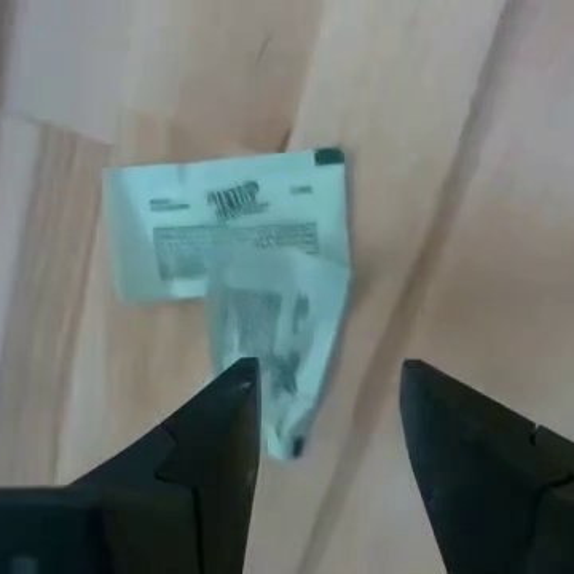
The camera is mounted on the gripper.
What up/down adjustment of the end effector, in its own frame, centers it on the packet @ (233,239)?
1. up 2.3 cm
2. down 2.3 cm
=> 1.
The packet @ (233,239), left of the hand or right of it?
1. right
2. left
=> 2.
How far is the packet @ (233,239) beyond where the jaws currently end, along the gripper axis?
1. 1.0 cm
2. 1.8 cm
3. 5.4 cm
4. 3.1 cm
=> 4.
